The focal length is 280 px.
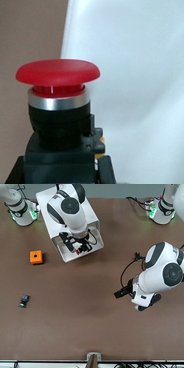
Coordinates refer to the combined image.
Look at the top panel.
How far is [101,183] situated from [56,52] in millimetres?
234

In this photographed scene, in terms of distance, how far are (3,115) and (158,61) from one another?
0.698 ft

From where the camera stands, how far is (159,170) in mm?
331

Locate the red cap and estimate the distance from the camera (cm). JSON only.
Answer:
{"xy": [57, 73], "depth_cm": 12.2}

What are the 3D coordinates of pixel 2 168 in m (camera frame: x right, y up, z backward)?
(-0.125, -0.106, -0.393)

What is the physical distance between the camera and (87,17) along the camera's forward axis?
302 mm

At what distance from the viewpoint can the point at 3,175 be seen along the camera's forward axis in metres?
0.397

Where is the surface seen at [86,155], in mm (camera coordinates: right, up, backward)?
(-3, -28, -130)

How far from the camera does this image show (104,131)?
0.315 metres

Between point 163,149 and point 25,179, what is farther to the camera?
point 163,149

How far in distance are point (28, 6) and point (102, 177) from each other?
248mm

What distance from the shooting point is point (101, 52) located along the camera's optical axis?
11.95 inches

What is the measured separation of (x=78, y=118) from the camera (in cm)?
13.0

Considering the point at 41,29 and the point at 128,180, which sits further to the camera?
the point at 41,29

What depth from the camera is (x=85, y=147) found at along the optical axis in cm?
13.3

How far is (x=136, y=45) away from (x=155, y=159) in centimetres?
13.4

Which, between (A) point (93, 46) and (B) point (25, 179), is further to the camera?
(A) point (93, 46)

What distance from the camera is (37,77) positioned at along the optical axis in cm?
12.2
